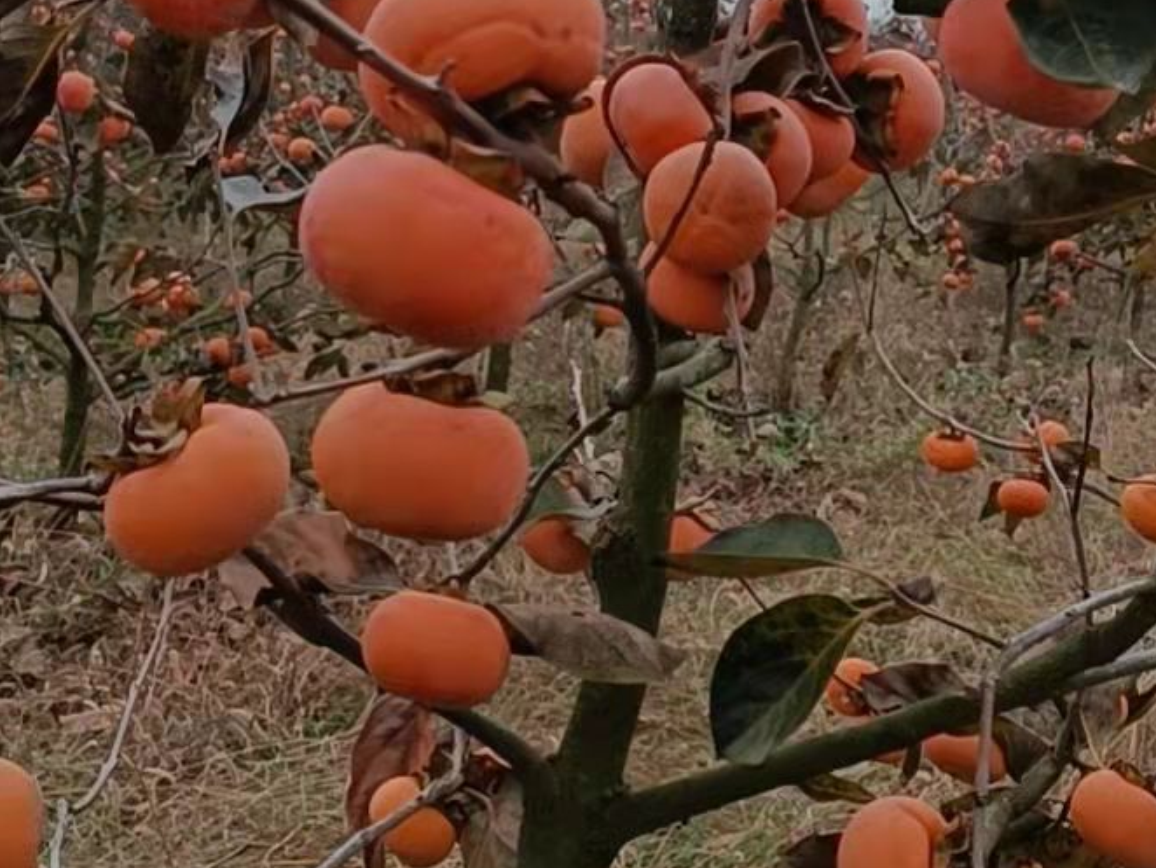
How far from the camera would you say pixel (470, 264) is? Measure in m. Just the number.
0.640

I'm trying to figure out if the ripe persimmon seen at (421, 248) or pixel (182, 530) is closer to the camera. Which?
ripe persimmon seen at (421, 248)

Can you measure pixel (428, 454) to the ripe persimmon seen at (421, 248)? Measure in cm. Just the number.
10.1

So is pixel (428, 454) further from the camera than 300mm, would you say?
Yes

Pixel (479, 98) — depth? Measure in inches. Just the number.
25.8

